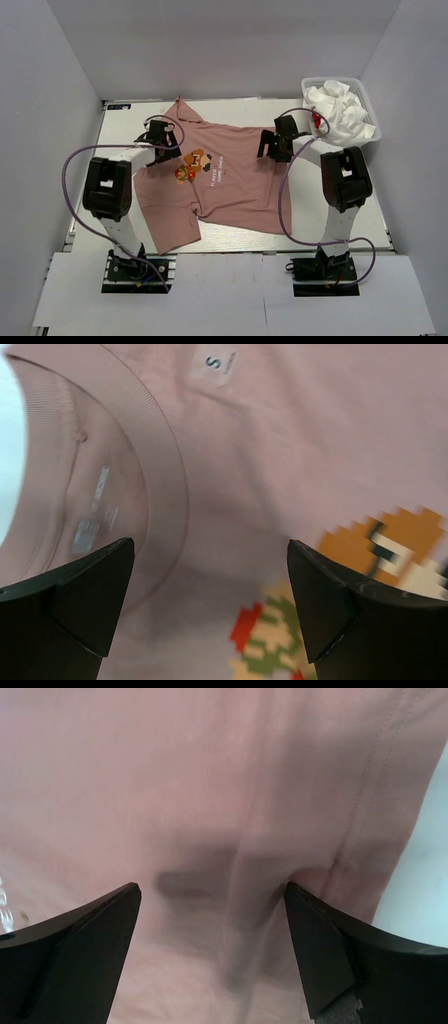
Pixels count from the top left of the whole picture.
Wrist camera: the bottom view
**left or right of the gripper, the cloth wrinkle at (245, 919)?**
Right.

